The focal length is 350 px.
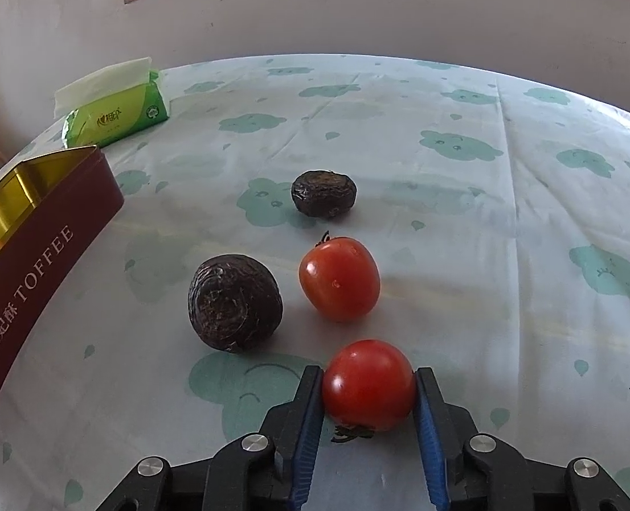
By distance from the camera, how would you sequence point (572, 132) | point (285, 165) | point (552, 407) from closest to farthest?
point (552, 407), point (285, 165), point (572, 132)

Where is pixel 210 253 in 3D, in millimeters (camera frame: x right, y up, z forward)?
(-58, 2, 189)

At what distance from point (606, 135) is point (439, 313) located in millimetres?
333

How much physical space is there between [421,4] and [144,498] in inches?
30.45

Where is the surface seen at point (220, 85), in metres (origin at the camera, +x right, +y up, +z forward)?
(-0.138, 0.238, 0.439)

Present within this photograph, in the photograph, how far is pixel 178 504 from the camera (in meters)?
0.06

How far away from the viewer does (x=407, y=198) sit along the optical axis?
0.20 metres

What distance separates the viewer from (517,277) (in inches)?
5.96

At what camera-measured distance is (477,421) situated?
107 millimetres

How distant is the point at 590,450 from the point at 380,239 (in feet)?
0.47

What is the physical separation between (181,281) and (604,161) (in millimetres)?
347

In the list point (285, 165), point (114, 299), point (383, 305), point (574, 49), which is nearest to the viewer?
point (383, 305)

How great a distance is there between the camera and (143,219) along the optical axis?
0.738ft

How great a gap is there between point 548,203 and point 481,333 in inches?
4.71

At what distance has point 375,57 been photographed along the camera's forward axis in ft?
1.50

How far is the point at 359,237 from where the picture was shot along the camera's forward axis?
184 millimetres

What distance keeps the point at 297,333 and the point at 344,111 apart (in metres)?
0.24

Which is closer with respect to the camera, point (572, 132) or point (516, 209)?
point (516, 209)

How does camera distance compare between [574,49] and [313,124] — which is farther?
[574,49]

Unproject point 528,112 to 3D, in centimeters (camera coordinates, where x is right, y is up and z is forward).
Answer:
(22.1, 16.0, 30.2)

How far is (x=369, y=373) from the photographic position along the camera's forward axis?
0.10m

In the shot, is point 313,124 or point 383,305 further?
point 313,124

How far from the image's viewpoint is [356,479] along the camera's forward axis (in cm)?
10.0
